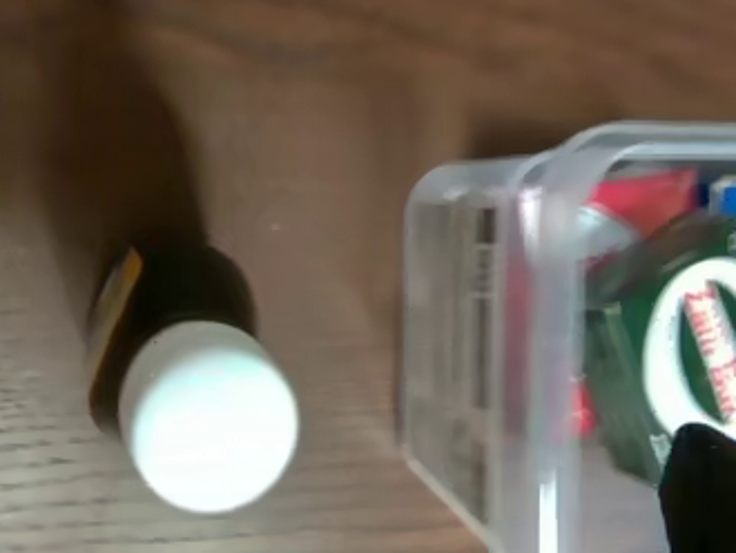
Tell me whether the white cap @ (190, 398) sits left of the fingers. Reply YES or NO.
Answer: YES.
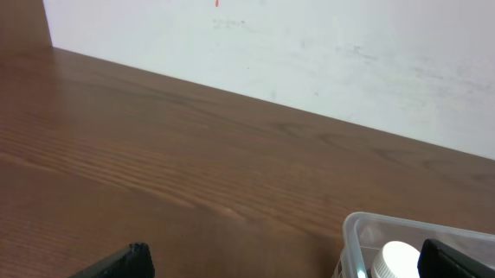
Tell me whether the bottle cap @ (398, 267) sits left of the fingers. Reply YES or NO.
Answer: NO.
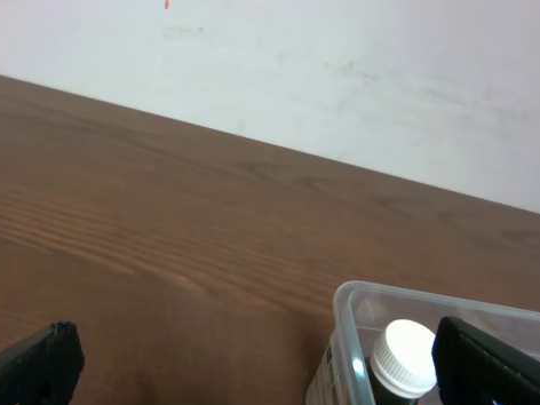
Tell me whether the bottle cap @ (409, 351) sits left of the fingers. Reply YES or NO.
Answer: NO.
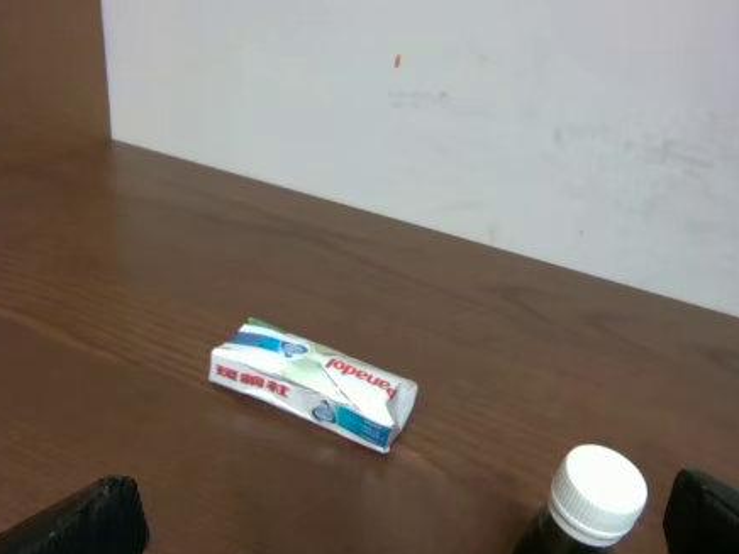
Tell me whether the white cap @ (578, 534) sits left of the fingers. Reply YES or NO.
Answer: NO.
